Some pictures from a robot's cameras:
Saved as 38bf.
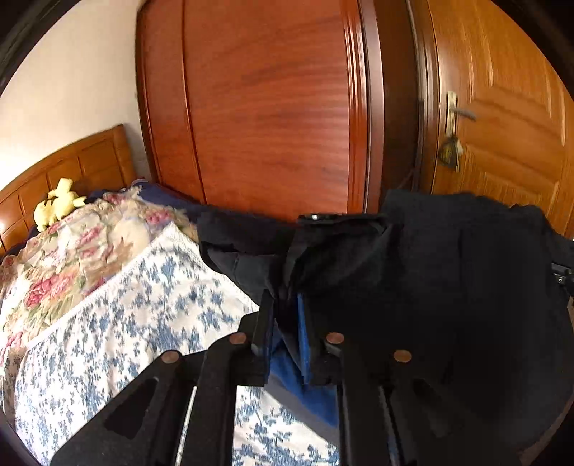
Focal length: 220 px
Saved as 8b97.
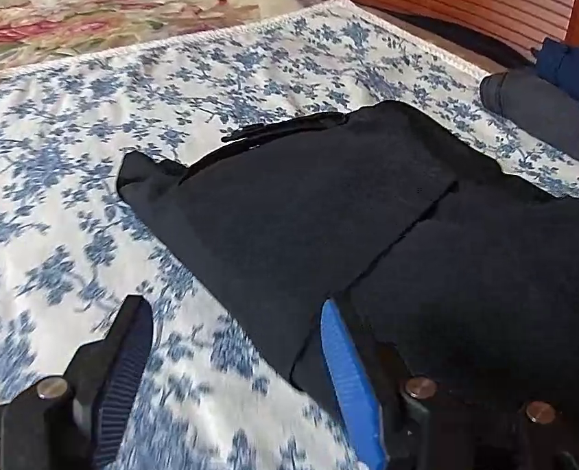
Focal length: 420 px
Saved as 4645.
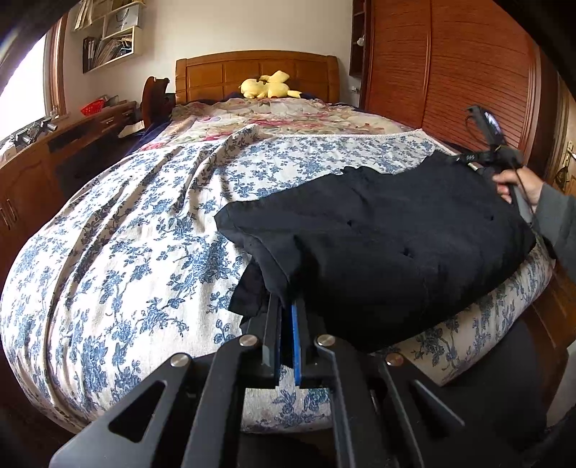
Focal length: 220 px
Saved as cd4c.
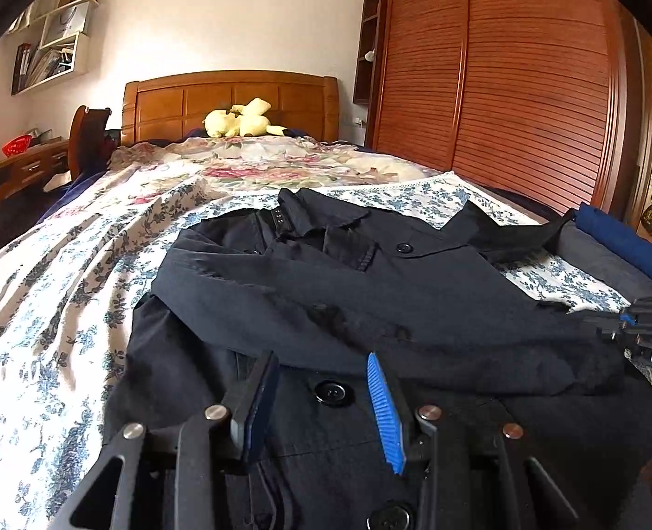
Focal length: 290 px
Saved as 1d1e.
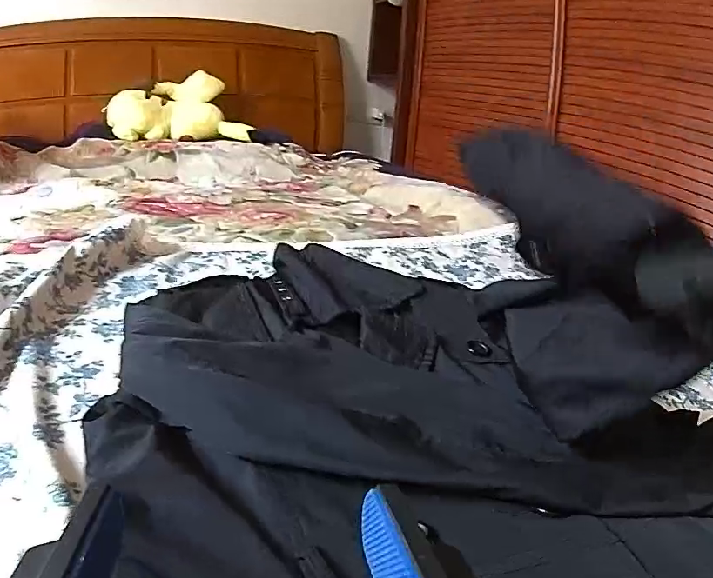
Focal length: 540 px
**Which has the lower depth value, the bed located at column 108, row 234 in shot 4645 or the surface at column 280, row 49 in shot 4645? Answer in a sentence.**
Weighing the bed located at column 108, row 234 in shot 4645 against the surface at column 280, row 49 in shot 4645 for camera distance, the nearer is the bed located at column 108, row 234 in shot 4645.

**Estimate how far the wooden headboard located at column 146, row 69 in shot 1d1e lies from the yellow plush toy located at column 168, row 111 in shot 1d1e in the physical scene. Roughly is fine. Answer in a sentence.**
The segment joining the yellow plush toy located at column 168, row 111 in shot 1d1e and the wooden headboard located at column 146, row 69 in shot 1d1e has a length of 251 mm.

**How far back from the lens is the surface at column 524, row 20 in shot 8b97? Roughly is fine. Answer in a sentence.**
The surface at column 524, row 20 in shot 8b97 is at a depth of 702 mm.

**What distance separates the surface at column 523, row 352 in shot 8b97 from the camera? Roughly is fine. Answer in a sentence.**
The picture puts the surface at column 523, row 352 in shot 8b97 at a depth of 165 mm.

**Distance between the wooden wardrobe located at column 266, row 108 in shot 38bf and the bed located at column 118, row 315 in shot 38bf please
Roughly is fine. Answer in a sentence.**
The straight-line distance between the wooden wardrobe located at column 266, row 108 in shot 38bf and the bed located at column 118, row 315 in shot 38bf is 626 mm.

